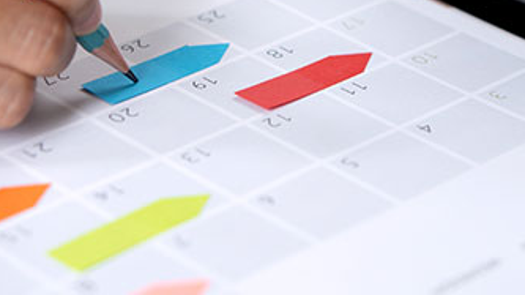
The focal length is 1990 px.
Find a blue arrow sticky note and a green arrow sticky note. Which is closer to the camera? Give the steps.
Blue arrow sticky note: pixel (156, 71), depth ≈ 51.3 cm
Green arrow sticky note: pixel (128, 231), depth ≈ 44.7 cm
Depths: 44.7 < 51.3
Closer: green arrow sticky note
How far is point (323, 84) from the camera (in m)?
0.509
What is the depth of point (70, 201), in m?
0.457
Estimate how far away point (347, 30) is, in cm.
53.7
